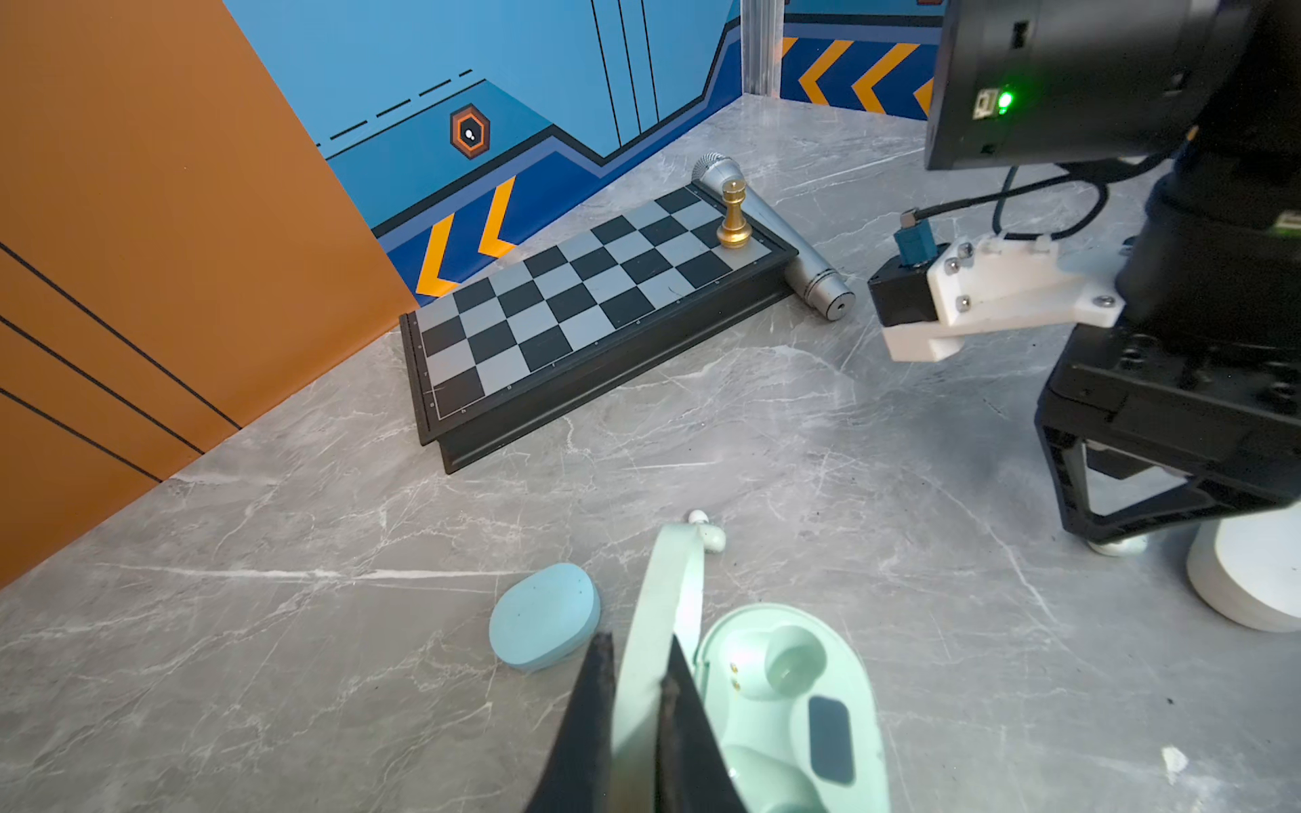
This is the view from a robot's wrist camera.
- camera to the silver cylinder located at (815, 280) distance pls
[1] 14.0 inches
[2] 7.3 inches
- [1] 14.0 inches
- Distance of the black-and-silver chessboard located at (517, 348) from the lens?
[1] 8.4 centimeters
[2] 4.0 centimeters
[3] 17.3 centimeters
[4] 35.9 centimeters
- [4] 35.9 centimeters
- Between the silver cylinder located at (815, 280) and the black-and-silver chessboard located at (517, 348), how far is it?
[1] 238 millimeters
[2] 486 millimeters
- [1] 238 millimeters
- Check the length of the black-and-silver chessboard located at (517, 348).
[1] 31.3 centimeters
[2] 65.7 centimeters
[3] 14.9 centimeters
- [1] 31.3 centimeters
